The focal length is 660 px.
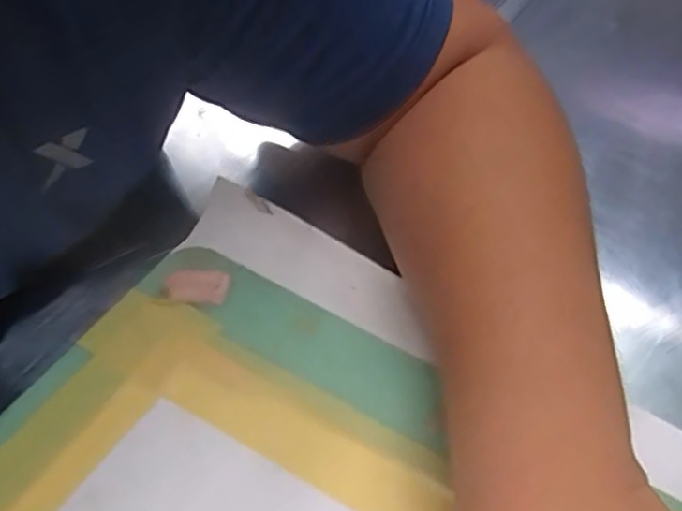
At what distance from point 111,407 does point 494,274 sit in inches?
7.09

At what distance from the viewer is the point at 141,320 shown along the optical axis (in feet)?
1.076

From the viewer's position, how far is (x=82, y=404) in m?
0.300

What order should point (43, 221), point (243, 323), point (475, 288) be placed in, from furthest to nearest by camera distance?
point (243, 323), point (43, 221), point (475, 288)

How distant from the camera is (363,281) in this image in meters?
0.352

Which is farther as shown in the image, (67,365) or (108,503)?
(67,365)

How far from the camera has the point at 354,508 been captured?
27.9cm

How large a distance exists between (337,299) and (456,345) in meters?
0.102

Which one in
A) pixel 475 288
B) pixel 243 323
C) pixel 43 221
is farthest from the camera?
pixel 243 323

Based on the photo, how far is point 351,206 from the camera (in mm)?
389

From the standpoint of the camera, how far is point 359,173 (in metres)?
0.389

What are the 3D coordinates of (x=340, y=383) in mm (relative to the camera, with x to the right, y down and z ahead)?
(0, 61, 315)

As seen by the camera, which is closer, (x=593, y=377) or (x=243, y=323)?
(x=593, y=377)

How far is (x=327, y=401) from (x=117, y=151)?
0.506 ft

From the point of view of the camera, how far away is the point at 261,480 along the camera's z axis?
28.2 centimetres

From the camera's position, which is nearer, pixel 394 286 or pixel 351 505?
pixel 351 505

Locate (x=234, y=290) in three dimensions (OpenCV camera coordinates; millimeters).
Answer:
(-55, 18, 343)

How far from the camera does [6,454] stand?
0.922 ft

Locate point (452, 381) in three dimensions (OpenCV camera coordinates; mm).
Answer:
(43, 49, 262)

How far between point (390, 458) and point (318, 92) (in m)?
0.179

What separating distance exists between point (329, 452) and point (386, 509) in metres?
0.034

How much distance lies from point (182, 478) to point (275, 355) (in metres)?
0.073

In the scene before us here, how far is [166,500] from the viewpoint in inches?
10.83
